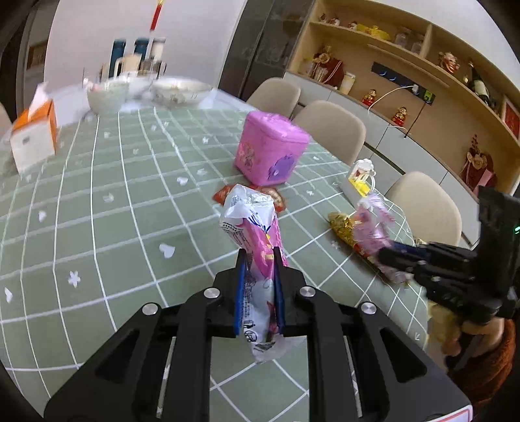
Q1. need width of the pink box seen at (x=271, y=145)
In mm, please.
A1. Approximately 89 mm

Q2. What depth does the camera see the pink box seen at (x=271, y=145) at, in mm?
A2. Approximately 240 mm

